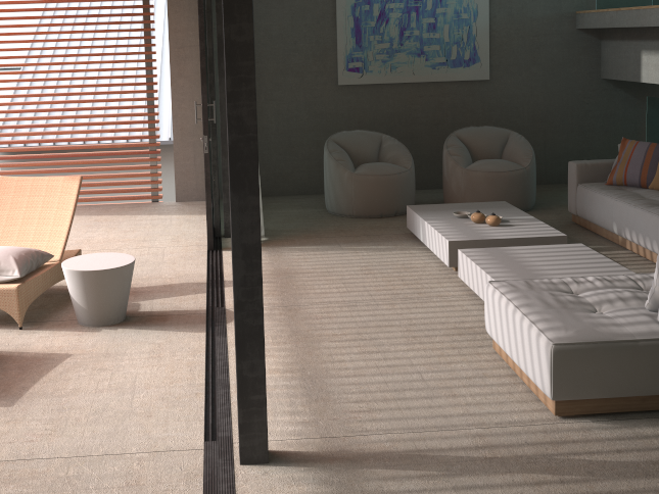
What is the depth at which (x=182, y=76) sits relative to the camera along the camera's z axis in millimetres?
9751

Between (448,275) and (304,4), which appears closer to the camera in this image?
(448,275)

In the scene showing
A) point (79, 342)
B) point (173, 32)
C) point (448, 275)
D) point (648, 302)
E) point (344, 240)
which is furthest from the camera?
point (173, 32)

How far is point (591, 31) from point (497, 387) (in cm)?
668

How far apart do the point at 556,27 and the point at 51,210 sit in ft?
20.6

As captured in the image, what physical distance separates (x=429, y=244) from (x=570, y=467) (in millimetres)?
3614

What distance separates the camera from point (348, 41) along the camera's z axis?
32.4 feet

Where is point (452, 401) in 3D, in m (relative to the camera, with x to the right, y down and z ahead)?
(0.59, 0.74, 4.57)

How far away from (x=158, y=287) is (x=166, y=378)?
1.82 metres

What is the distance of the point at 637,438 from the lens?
13.7 ft

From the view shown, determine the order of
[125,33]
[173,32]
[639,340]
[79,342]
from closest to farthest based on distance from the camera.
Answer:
[639,340] → [79,342] → [173,32] → [125,33]

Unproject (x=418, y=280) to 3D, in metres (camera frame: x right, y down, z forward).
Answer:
(0.64, 0.23, 6.70)

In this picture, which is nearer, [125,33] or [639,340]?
[639,340]

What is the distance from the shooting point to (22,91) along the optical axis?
539 inches

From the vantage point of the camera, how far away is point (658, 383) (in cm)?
434

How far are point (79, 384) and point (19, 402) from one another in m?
0.34

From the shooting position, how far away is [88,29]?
614 inches

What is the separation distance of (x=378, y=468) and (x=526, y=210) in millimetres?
5607

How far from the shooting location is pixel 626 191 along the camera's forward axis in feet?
25.5

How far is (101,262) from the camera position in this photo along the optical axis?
5.82m

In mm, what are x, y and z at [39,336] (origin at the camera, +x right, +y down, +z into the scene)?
(-1811, 557, 5643)

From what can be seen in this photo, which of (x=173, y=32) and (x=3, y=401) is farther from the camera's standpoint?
(x=173, y=32)

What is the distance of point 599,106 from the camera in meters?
10.5
